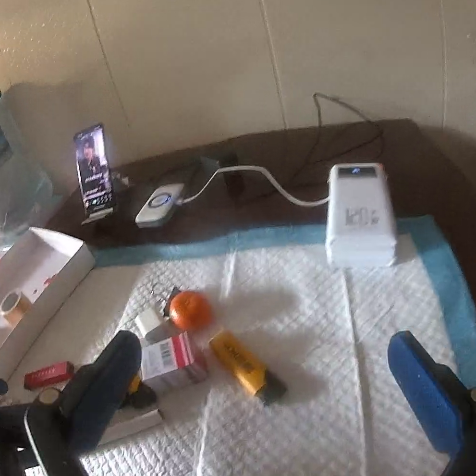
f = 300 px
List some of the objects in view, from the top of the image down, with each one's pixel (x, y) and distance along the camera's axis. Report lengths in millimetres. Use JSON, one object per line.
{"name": "smartphone", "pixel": [95, 180], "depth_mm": 475}
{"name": "white power bank", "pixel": [159, 207], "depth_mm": 437}
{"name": "white power bank", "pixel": [361, 232], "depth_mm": 269}
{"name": "white pink box", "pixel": [176, 361], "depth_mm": 214}
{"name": "yellow highlighter", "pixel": [250, 372], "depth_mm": 217}
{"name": "small red box", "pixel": [52, 374], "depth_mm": 239}

